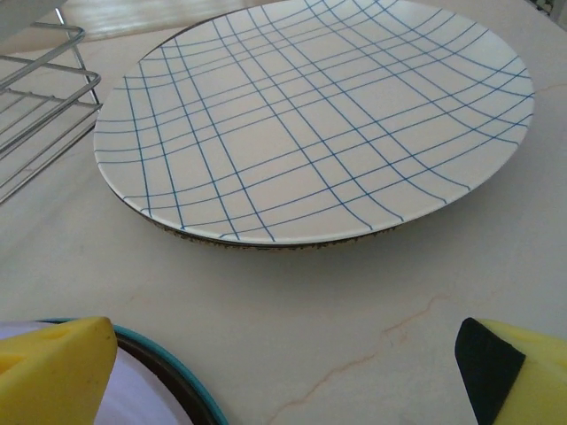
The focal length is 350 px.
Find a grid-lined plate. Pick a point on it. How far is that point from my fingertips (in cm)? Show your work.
Where the fingertips would meet: at (286, 336), depth ~ 9.4 cm
Grid-lined plate: at (294, 121), depth ~ 20.2 cm
Forward = object depth - fingertip depth = 20.2 - 9.4 = 10.8 cm
Right of the fingertips ~ 0.6 cm
Down from the fingertips ~ -8.6 cm
Total distance = sqrt(forward**2 + right**2 + down**2) = sqrt(10.8**2 + 0.6**2 + (-8.6)**2) = 13.8 cm
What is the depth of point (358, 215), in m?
0.143
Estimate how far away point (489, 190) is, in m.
0.194
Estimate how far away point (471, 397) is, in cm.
8.9
